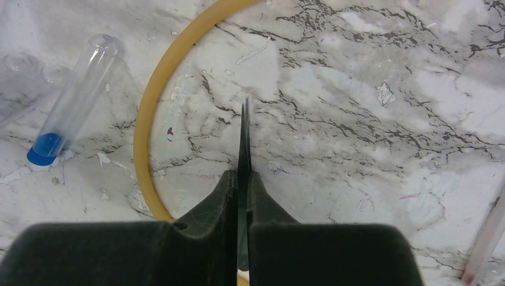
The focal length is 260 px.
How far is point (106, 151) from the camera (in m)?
0.150
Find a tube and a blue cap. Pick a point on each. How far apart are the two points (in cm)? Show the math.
Tube: pixel (72, 106), depth ≈ 13.9 cm
Blue cap: pixel (47, 142), depth ≈ 14.0 cm
Difference in the image plane ≈ 2.4 cm
Depth difference = 14.0 - 13.9 = 0.1 cm
Distance = √(difference in the image plane² + depth difference²) = √(2.4² + 0.1²) = 2.4 cm
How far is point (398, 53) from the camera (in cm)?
12.1
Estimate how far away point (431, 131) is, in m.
0.136
